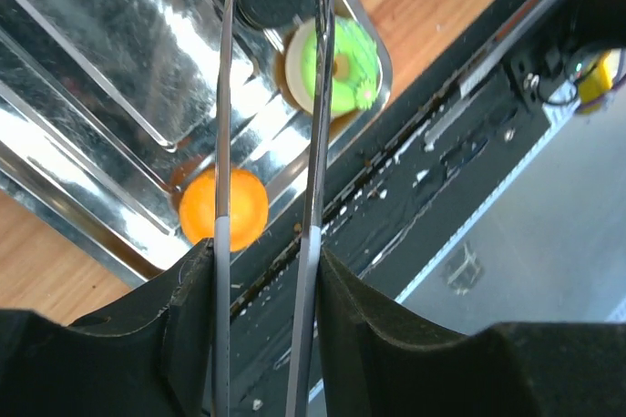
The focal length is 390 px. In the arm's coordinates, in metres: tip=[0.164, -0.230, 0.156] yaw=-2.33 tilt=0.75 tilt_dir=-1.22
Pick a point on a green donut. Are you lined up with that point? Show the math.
Green donut: at (354, 89)
Spot straight below the gripper: (200, 193)
Gap right in the picture ~ 0.108 m
Gap up in the picture ~ 0.069 m
Picture right, in the arm's axes = (cos(yaw), sin(yaw)) = (cos(-2.33), sin(-2.33)) = (-0.688, -0.725)
Picture up, in the arm's axes = (-sin(yaw), cos(yaw)) = (0.725, -0.688)
Move = gap right * picture right + gap up * picture up = 0.108 * (-0.688, -0.725) + 0.069 * (0.725, -0.688) = (-0.024, -0.126) m
Goal = tip + move = (0.164, -0.230) + (-0.024, -0.126) = (0.140, -0.356) m
Distance to move = sqrt((-0.024)**2 + (-0.126)**2) = 0.128 m
Lined up (within 0.02 m)? 0.128 >= 0.02, so no
